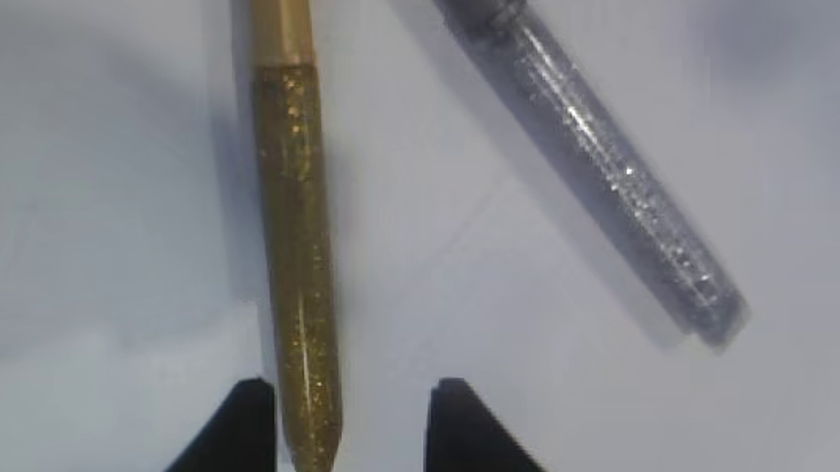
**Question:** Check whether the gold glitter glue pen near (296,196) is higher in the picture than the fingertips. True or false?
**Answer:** True.

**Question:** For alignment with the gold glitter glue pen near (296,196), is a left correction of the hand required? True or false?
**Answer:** True

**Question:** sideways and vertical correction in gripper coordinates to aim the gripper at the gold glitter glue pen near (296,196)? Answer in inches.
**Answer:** Move 0.5in left and 0.9in up.

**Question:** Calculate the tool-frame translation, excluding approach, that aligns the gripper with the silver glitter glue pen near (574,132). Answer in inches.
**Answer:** It's 1.9in right and 1.3in up.

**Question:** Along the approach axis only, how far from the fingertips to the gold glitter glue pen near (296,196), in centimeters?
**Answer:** 5.2cm more.

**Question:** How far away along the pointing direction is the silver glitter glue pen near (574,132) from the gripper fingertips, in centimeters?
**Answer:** Something like 6.7cm.

